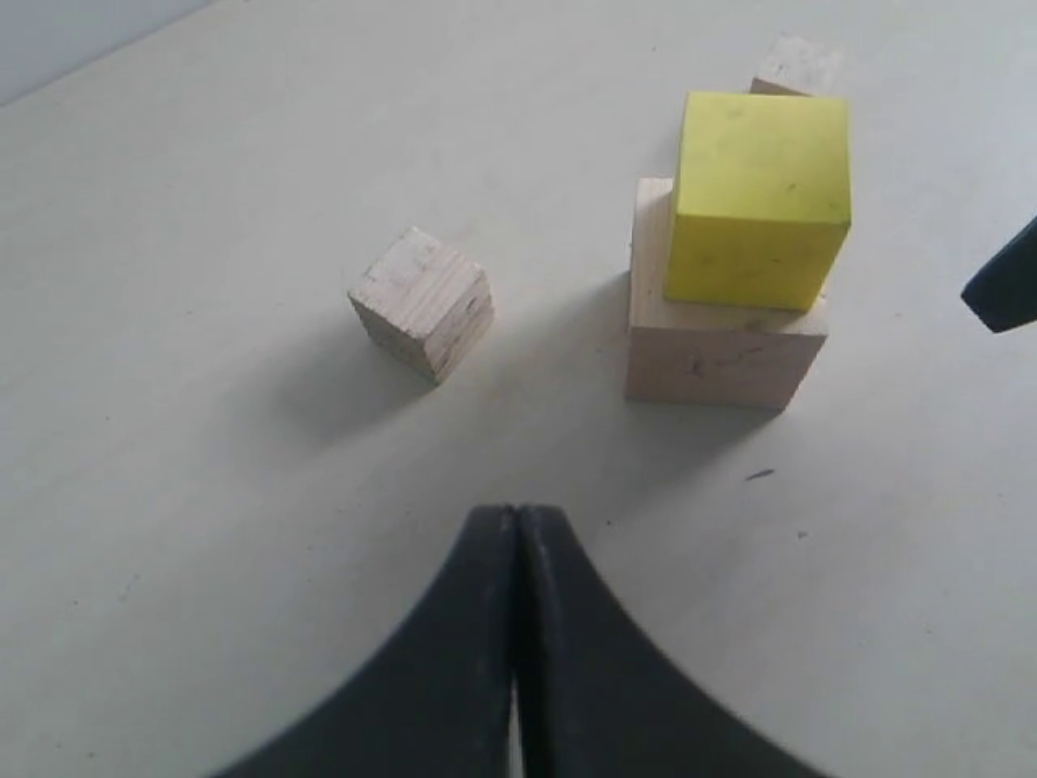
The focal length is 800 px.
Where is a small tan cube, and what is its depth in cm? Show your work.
Location: (423, 303)
Opposite edges: (377, 262), (474, 343)
Apparent span = √((474 − 377)² + (343 − 262)²) = 126 px
Real span ≈ 6.5 cm
Depth = focal length × real span ÷ apparent span = 800 × 6.5 ÷ 126 = 41.3 cm
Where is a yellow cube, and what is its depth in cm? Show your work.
Location: (762, 187)
Opposite edges: (753, 304), (771, 96)
Apparent span = √((771 − 753)² + (304 − 96)²) = 209 px
Real span ≈ 8.0 cm
Depth = focal length × real span ÷ apparent span = 800 × 8.0 ÷ 209 = 30.6 cm
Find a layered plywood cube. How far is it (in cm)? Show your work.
Location: (801, 65)
Opposite edges: (763, 61), (834, 81)
Apparent span = √((834 − 763)² + (81 − 61)²) = 74 px
Real span ≈ 4.0 cm
Depth = focal length × real span ÷ apparent span = 800 × 4.0 ÷ 74 = 43.2 cm
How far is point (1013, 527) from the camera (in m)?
0.362
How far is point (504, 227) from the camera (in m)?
0.460
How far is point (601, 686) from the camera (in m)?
0.072
